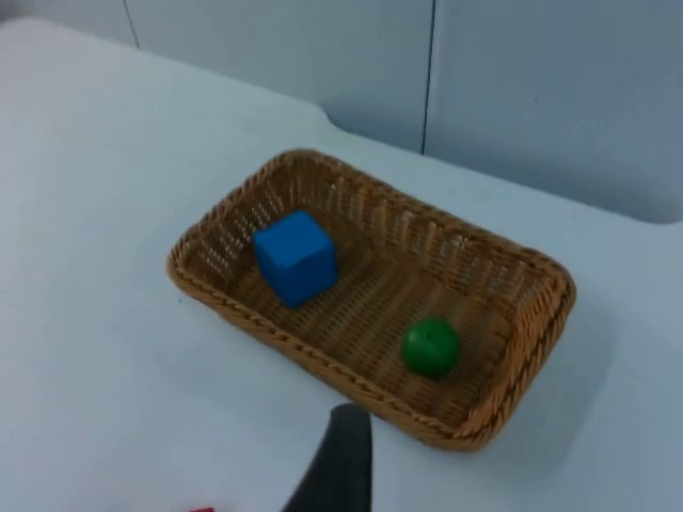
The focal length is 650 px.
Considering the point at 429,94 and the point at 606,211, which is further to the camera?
the point at 429,94

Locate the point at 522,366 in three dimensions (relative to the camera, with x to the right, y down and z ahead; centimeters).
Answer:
(12.7, 6.4, 45.6)

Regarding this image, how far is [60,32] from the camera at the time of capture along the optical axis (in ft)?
3.021

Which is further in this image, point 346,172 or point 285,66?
point 285,66

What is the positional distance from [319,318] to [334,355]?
0.131 ft

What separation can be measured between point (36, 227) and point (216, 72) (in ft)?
0.996

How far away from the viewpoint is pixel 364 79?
715mm

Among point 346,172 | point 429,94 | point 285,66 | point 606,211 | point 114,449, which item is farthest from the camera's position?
point 285,66

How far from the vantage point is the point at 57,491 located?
47.4 centimetres

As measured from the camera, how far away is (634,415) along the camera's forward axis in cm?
49.4

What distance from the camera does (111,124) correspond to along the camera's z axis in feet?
2.530

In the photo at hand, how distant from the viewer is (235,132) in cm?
75.1

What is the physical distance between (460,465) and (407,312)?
0.136 metres

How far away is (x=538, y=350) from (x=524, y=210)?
0.729ft

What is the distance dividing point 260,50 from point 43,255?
334 millimetres

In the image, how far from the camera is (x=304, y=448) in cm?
48.7

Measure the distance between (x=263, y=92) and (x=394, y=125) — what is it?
0.177 metres

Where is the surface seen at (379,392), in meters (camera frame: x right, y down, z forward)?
(0.027, 0.080, 0.446)

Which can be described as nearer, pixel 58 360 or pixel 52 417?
pixel 52 417

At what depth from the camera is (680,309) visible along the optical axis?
1.831 feet

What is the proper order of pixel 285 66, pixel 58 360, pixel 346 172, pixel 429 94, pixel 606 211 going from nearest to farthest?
1. pixel 58 360
2. pixel 346 172
3. pixel 606 211
4. pixel 429 94
5. pixel 285 66

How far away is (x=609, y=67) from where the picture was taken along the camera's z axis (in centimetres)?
57.6

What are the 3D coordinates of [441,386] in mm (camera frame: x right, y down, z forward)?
(78, 86, 502)
